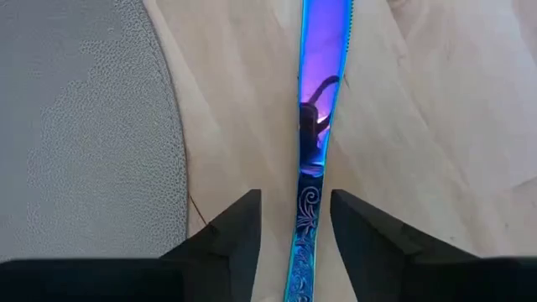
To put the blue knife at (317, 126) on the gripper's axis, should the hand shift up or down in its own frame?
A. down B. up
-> B.
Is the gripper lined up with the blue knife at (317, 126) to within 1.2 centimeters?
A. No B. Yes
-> A.
